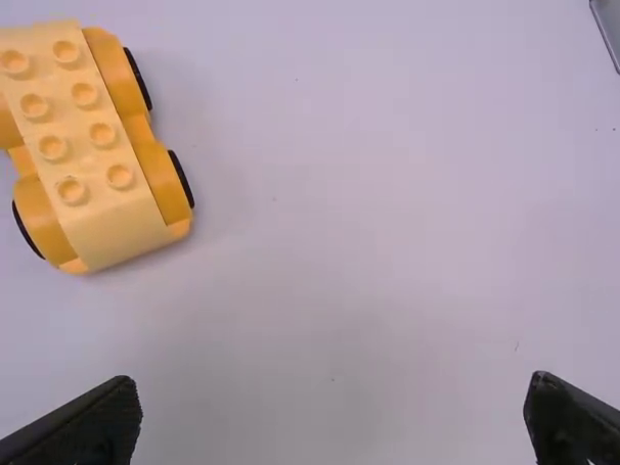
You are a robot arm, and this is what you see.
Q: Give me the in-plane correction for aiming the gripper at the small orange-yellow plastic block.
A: Left by 3.5 inches, up by 1.8 inches.
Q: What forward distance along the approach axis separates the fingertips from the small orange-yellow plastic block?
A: 2.7 inches.
